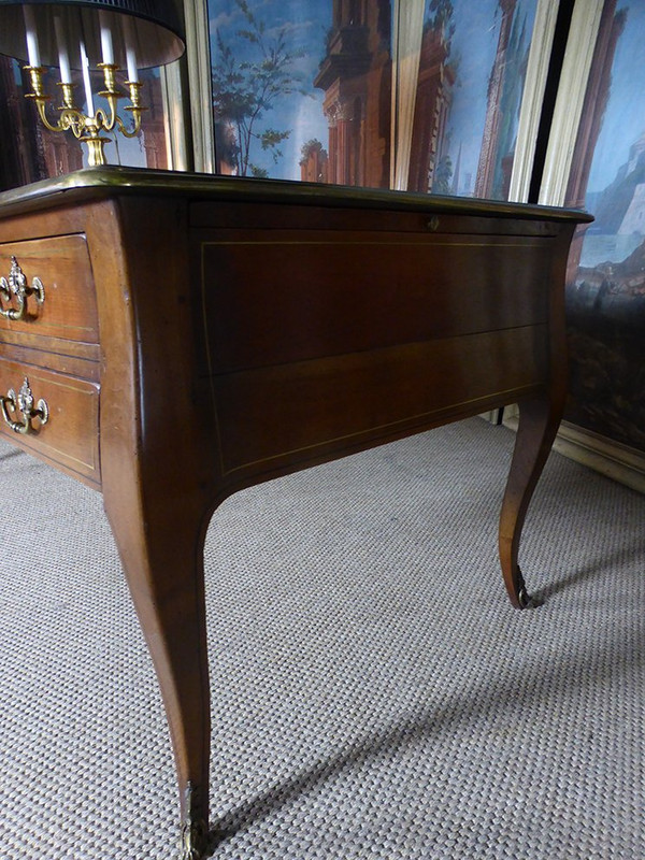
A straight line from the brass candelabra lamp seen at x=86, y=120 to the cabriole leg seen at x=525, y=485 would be 122cm long.
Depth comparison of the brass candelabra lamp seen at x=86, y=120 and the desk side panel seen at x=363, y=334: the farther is the brass candelabra lamp.
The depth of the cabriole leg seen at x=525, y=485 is 124cm.
